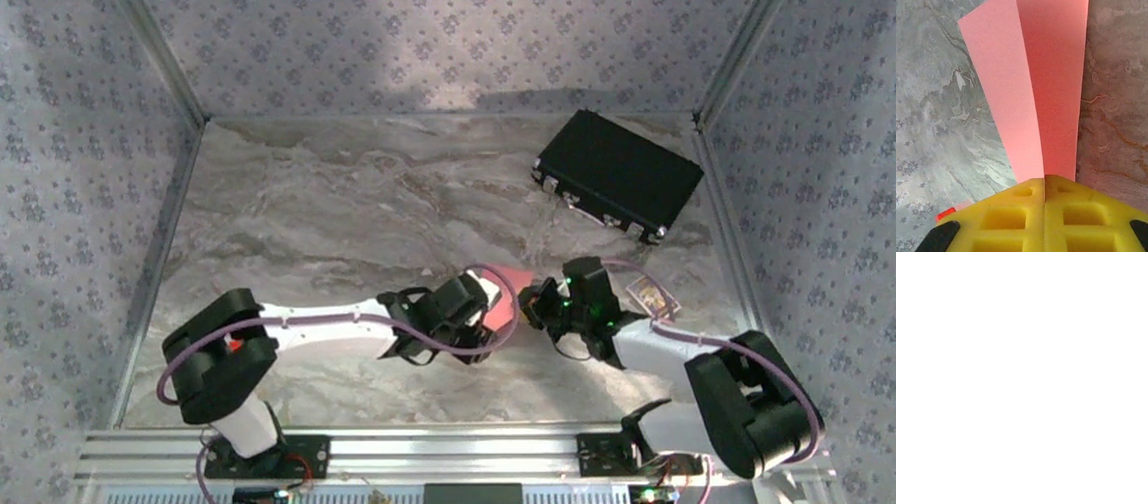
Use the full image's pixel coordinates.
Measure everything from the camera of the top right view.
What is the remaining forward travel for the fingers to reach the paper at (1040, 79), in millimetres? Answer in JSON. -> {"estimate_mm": 39}
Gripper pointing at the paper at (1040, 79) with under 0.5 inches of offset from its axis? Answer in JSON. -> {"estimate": false}
